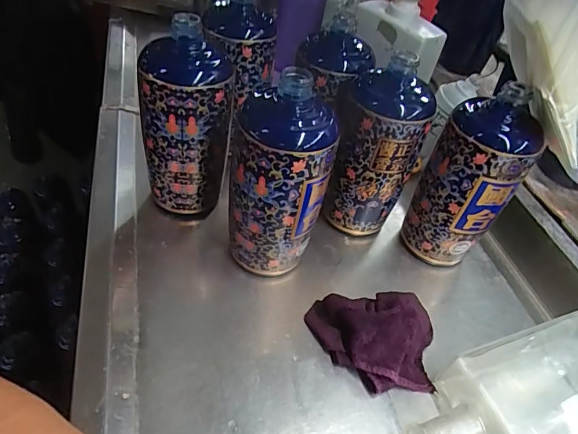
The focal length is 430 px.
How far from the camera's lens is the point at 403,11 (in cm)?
48.2

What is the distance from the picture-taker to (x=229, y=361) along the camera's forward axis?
34.8 centimetres

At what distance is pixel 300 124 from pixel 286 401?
8.37 inches

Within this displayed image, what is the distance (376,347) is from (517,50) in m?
0.29

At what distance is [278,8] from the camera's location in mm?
682

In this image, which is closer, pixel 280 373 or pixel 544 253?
pixel 280 373

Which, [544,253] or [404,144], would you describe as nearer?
[404,144]

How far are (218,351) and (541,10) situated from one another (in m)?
0.37

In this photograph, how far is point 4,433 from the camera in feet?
0.71

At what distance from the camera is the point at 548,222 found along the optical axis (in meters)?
0.48

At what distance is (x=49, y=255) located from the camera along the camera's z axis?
90.8 centimetres

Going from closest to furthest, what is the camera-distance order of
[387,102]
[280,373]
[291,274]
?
[280,373] < [387,102] < [291,274]

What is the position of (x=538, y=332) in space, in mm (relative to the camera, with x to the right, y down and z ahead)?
(213, 99, 364)

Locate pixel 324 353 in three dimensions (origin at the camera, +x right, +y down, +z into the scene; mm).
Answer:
(30, 117, 366)

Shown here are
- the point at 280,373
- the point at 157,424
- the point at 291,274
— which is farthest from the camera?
the point at 291,274

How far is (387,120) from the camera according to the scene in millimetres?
369

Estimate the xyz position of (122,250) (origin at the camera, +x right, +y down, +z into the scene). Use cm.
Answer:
(-16.0, 3.2, 40.9)

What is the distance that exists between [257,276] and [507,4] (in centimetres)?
33.7

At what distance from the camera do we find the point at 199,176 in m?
0.41

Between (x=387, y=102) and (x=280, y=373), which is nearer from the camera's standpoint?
(x=280, y=373)

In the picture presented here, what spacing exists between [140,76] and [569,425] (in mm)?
424

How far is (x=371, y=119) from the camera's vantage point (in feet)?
1.22

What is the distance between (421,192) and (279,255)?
0.16 meters
